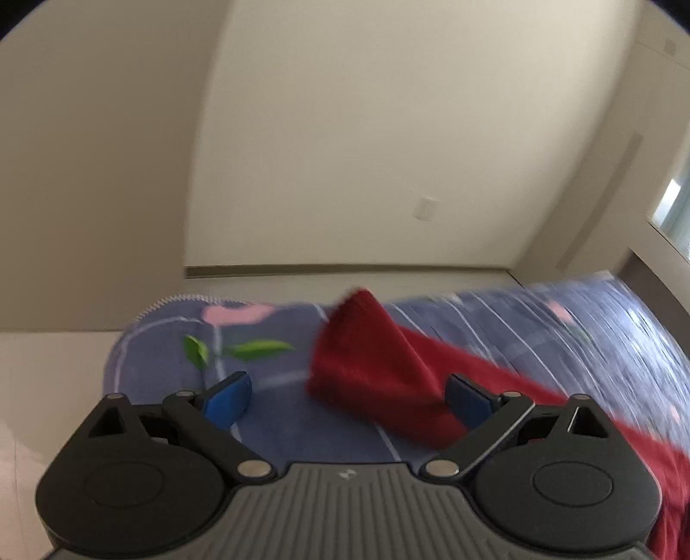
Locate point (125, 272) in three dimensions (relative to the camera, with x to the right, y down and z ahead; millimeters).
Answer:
(-555, -63, 651)

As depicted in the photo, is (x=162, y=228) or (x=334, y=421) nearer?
(x=334, y=421)

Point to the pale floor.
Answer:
[51,366]

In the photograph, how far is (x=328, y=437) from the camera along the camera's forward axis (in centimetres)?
14.8

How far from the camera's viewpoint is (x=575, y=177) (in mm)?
1383

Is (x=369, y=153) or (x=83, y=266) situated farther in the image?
(x=369, y=153)

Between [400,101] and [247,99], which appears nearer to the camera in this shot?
[247,99]

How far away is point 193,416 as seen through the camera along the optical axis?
79 millimetres

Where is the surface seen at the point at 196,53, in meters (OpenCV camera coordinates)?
(-0.278, -0.445, 0.401)

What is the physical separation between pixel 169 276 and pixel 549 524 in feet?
2.782

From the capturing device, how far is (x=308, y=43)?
60.6cm

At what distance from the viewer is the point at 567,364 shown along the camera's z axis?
0.917 feet

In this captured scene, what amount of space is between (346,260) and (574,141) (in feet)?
4.559

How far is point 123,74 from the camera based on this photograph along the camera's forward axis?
362mm

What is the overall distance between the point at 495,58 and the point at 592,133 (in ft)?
3.207

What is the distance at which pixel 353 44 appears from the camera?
643mm

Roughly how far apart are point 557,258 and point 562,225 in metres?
0.194

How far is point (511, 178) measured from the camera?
4.119 feet
